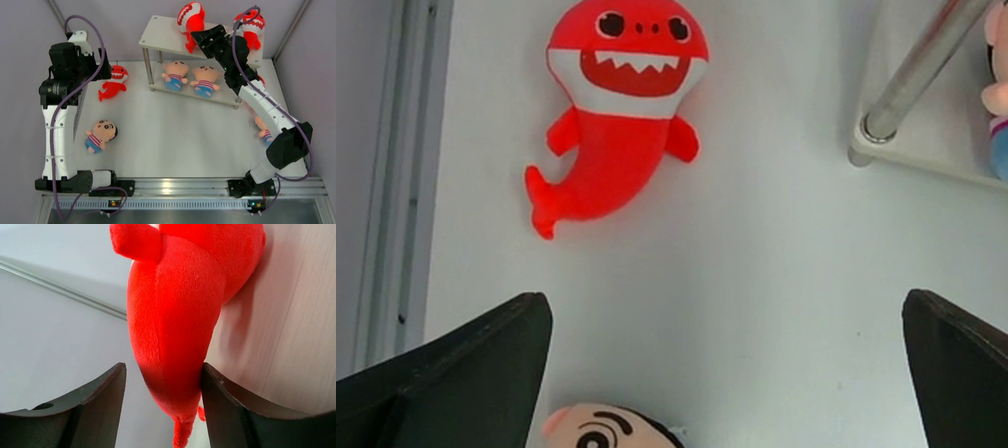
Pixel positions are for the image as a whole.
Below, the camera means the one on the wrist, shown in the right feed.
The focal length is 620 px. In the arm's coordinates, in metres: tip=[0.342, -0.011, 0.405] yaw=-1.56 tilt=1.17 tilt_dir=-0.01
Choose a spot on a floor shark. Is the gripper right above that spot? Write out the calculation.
Floor shark: pixel (620, 85)
Spot straight below the gripper: (710, 385)
Error right in the image ≈ -0.074 m
Error up in the image ≈ 0.228 m
Image right, in the arm's axes = (cos(yaw), sin(yaw)) = (cos(-1.56), sin(-1.56)) = (0.011, -1.000)
Image up, in the arm's axes = (-sin(yaw), cos(yaw)) = (1.000, 0.011)
Move = error right × image right + error up × image up = -0.074 × (0.011, -1.000) + 0.228 × (1.000, 0.011) = (0.227, 0.077) m
Goal = tip + move = (0.342, -0.011) + (0.227, 0.077) = (0.569, 0.066) m
Distance to move = √(0.227² + 0.077²) = 0.240 m
Lined up (within 0.02 m)? 0.240 ≥ 0.02, so no
